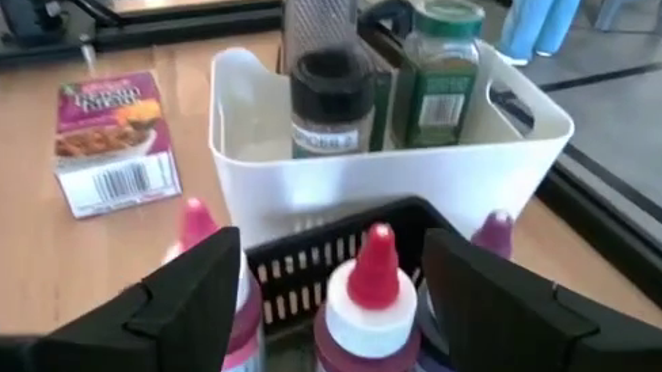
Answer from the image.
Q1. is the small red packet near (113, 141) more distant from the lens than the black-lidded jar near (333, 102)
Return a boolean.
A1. true

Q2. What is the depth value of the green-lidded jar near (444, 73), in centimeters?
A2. 29.7cm

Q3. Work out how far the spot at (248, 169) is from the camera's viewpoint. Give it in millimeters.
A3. 209mm

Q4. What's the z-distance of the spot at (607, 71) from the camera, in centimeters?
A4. 244.6cm

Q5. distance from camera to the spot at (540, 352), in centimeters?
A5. 6.8cm

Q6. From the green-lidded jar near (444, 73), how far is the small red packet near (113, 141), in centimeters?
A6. 22.5cm

